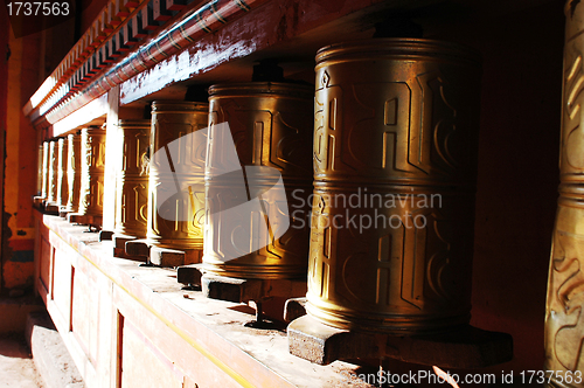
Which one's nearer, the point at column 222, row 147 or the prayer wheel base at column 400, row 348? The prayer wheel base at column 400, row 348
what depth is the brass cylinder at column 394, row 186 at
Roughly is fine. 5 ft
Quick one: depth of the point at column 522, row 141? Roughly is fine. 6 ft
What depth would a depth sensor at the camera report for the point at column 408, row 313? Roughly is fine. 5 ft
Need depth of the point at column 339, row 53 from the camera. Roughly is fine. 5 ft
